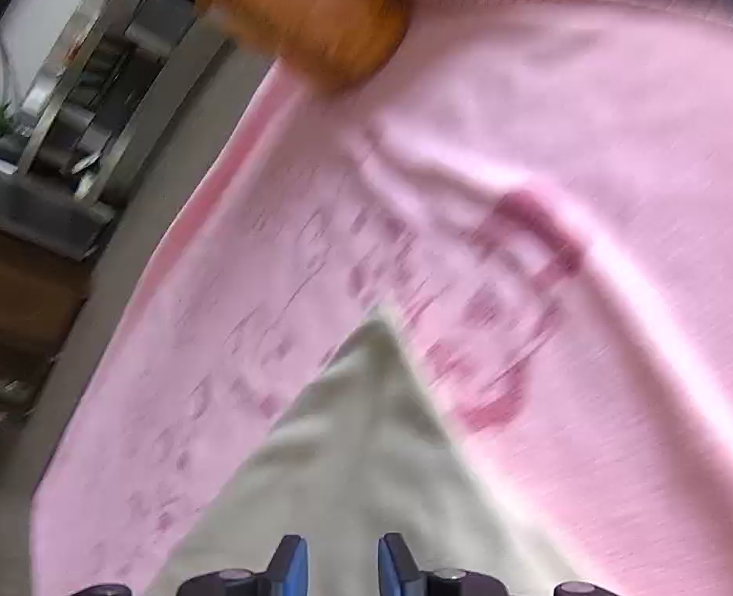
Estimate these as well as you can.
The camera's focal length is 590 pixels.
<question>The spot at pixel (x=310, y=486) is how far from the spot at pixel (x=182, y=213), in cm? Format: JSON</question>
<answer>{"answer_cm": 31.1}</answer>
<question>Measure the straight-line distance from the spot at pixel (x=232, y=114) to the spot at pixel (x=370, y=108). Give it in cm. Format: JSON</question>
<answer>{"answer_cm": 151.0}</answer>
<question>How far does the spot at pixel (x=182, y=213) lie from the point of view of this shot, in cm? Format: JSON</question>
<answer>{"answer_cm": 47.6}</answer>
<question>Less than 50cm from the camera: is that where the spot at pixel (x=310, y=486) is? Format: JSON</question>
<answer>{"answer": true}</answer>
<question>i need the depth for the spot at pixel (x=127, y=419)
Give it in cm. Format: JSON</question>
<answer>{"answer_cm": 43.7}</answer>
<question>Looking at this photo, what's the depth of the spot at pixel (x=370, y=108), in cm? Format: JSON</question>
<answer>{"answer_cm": 34.4}</answer>
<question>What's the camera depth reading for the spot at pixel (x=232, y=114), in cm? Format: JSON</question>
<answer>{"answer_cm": 172.3}</answer>
